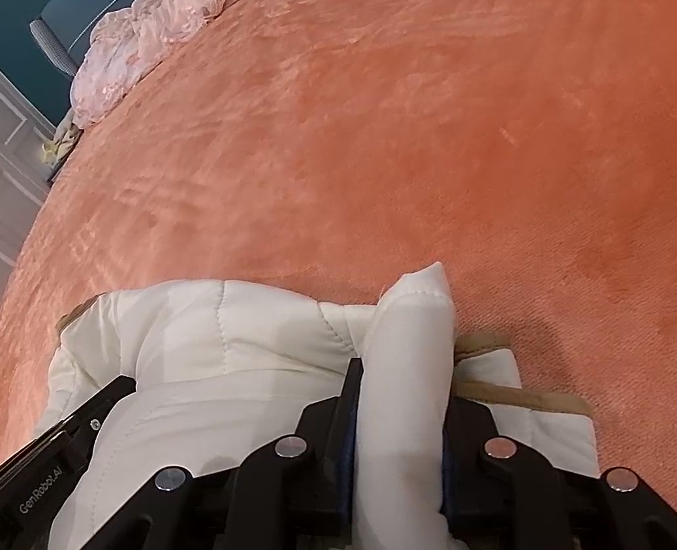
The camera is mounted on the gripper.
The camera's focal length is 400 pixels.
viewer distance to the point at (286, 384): 12.7 cm
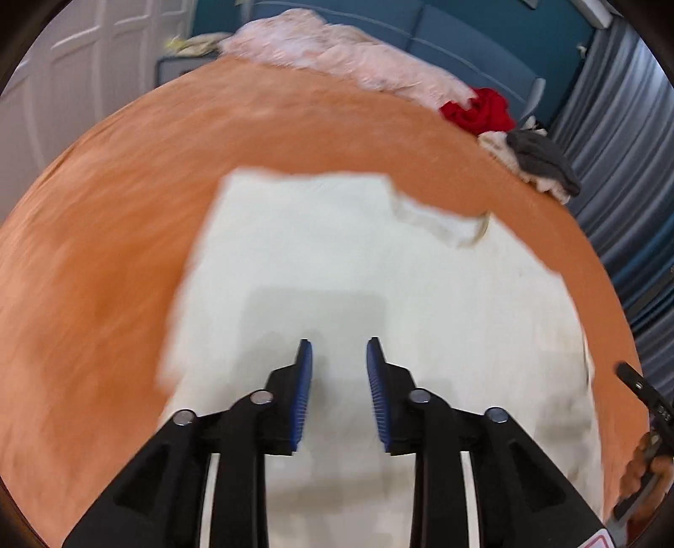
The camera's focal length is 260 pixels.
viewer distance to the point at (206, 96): 44.3 cm
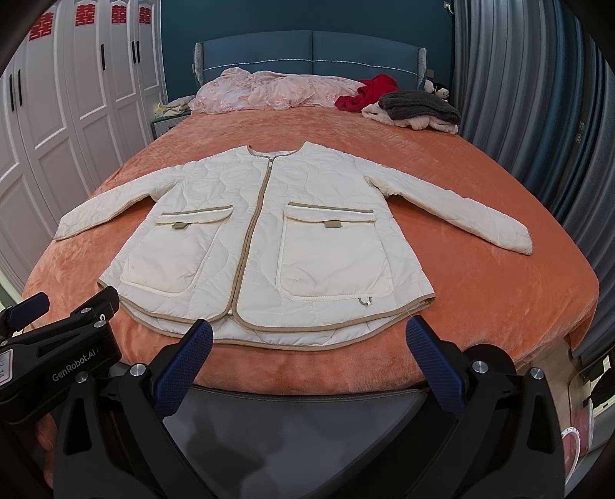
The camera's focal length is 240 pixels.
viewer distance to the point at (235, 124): 95.8 cm
